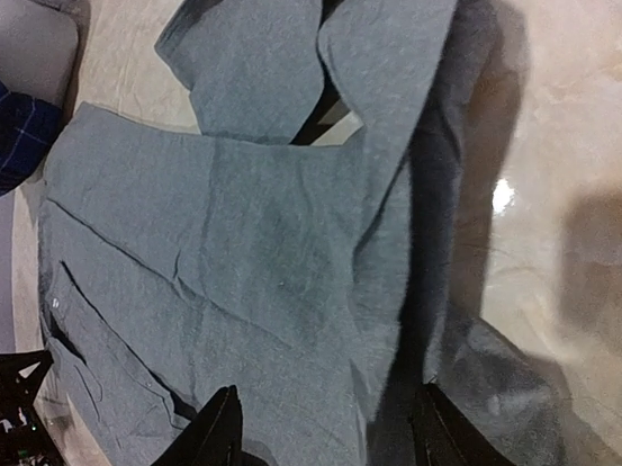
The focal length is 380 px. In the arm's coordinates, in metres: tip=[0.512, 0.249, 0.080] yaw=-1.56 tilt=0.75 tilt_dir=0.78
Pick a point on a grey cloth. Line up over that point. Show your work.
Grey cloth: pixel (232, 254)
Spot straight below the gripper: (401, 354)
Offset right in the picture ~ -0.097 m
Offset up in the picture ~ 0.038 m
Picture right, in the arm's axes = (cos(yaw), sin(yaw)) = (cos(-1.56), sin(-1.56)) = (0.011, -1.000)
Picture up, in the arm's axes = (-sin(yaw), cos(yaw)) = (1.000, 0.011)
Move = offset right * picture right + offset up * picture up = -0.097 * (0.011, -1.000) + 0.038 * (1.000, 0.011) = (0.037, 0.097) m
Goal = tip + move = (0.512, 0.249) + (0.037, 0.097) = (0.549, 0.346) m
Distance to move = sqrt(0.037**2 + 0.097**2) = 0.104 m
Already lined up (within 0.02 m)? 0.104 >= 0.02, so no
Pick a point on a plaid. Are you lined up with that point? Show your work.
Plaid: pixel (9, 130)
Spot straight below the gripper: (401, 354)
Offset right in the picture ~ -0.386 m
Offset up in the picture ~ 0.160 m
Picture right, in the arm's axes = (cos(yaw), sin(yaw)) = (cos(-1.56), sin(-1.56)) = (0.011, -1.000)
Picture up, in the arm's axes = (-sin(yaw), cos(yaw)) = (1.000, 0.011)
Move = offset right * picture right + offset up * picture up = -0.386 * (0.011, -1.000) + 0.160 * (1.000, 0.011) = (0.156, 0.388) m
Goal = tip + move = (0.512, 0.249) + (0.156, 0.388) = (0.668, 0.637) m
Distance to move = sqrt(0.156**2 + 0.388**2) = 0.418 m
Lined up (within 0.02 m)? 0.418 >= 0.02, so no
